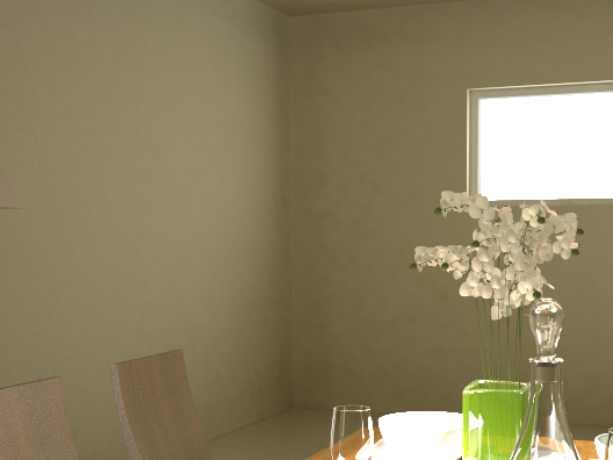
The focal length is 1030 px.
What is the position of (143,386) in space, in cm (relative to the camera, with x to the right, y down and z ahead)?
(-40, 39, 254)

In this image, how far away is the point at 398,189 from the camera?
25.1ft

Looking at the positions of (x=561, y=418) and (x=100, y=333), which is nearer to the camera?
(x=561, y=418)

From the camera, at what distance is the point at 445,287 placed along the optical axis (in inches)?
295

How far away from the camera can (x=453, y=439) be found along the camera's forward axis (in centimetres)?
220

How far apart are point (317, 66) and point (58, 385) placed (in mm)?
5913

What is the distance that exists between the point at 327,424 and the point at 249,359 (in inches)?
28.6

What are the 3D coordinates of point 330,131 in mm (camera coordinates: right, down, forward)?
(180, -734, 7843)

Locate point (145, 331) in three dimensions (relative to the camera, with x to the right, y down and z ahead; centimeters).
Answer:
(-93, 59, 593)

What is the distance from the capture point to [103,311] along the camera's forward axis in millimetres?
5529

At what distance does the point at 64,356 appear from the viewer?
5190 mm

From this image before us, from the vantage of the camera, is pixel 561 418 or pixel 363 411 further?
pixel 363 411

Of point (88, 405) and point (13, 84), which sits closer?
point (13, 84)

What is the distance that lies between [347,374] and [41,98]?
11.8ft

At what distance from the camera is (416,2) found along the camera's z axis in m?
7.52

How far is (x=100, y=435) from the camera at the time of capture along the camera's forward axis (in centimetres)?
547

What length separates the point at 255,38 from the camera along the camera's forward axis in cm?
739

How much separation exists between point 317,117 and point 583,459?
569 centimetres

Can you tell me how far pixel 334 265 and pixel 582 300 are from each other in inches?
72.8

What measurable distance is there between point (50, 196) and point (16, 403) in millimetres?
3157

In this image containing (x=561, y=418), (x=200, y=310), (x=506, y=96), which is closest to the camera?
(x=561, y=418)

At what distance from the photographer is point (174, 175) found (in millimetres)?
6274

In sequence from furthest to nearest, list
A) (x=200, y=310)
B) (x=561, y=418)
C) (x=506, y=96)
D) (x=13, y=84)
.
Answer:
1. (x=506, y=96)
2. (x=200, y=310)
3. (x=13, y=84)
4. (x=561, y=418)
